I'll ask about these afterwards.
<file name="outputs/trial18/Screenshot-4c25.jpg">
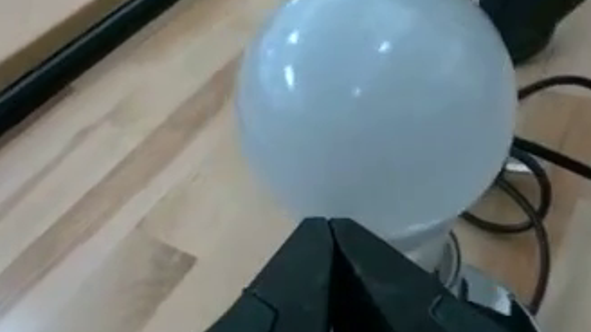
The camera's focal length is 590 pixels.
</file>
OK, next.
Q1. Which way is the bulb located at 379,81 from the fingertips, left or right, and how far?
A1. 9 mm right.

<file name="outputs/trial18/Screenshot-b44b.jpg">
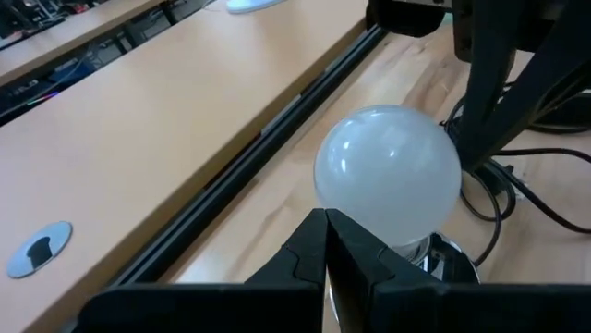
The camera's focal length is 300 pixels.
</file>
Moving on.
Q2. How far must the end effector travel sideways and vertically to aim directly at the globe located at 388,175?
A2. 22 mm right, then 16 mm up.

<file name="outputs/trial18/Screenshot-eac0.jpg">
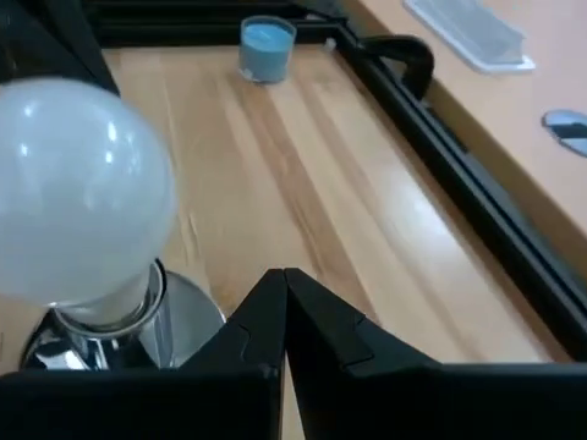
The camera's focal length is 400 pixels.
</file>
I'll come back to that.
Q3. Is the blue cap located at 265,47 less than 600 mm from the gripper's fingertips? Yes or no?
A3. Yes.

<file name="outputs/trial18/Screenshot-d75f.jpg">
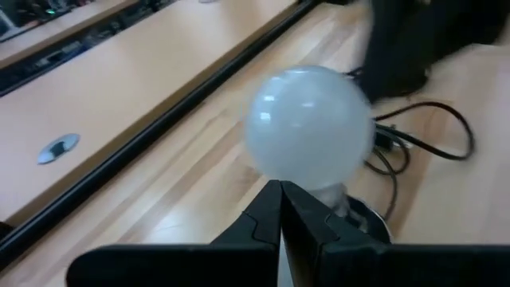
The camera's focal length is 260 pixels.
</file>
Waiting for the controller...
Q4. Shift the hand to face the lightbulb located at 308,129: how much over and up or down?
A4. 11 mm right, then 25 mm up.

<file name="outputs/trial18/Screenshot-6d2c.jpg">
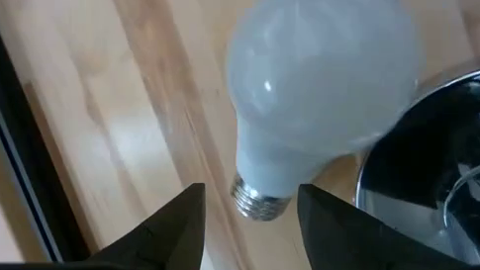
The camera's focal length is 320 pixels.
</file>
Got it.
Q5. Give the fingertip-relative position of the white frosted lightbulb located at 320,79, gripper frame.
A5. 17 mm right, then 41 mm up, then 7 mm back.

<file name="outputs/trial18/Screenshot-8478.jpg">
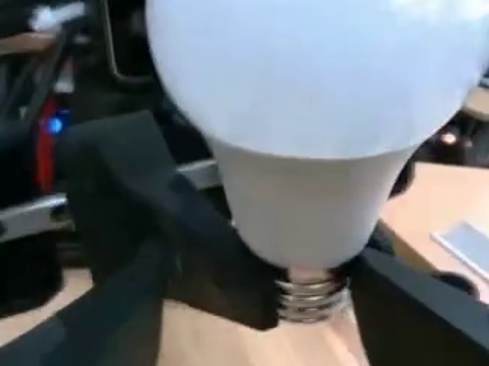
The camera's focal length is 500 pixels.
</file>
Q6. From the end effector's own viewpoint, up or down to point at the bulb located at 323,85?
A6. Up.

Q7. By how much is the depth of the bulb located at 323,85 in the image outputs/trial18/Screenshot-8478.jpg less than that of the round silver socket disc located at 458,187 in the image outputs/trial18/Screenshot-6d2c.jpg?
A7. 39 mm.

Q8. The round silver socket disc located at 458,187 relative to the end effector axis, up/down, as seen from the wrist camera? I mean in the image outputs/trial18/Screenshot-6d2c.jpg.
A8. 3 mm up.

